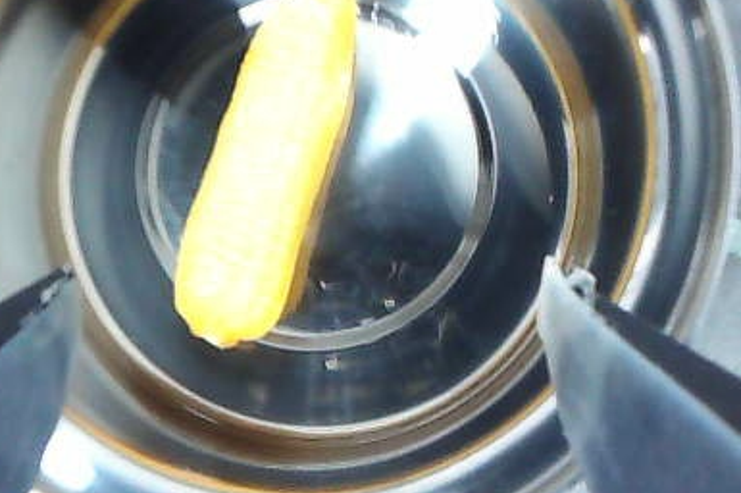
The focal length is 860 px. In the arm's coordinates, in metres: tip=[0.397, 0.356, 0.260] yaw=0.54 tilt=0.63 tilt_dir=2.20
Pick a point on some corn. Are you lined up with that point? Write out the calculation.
Corn: pixel (247, 233)
Spot straight below the gripper: (355, 347)
Gap right in the picture ≈ -0.033 m
Gap up in the picture ≈ 0.033 m
Picture right, in the arm's axes = (cos(yaw), sin(yaw)) = (cos(0.54), sin(0.54)) = (0.858, 0.514)
Picture up, in the arm's axes = (-sin(yaw), cos(yaw)) = (-0.514, 0.858)
Move = gap right * picture right + gap up * picture up = -0.033 * (0.858, 0.514) + 0.033 * (-0.514, 0.858) = (-0.045, 0.011) m
Target = tip + move = (0.397, 0.356) + (-0.045, 0.011) = (0.352, 0.367) m
Length of the move = sqrt((-0.045)^2 + 0.011^2) = 0.046 m
Lined up (within 0.02 m)? 0.046 >= 0.02, so no
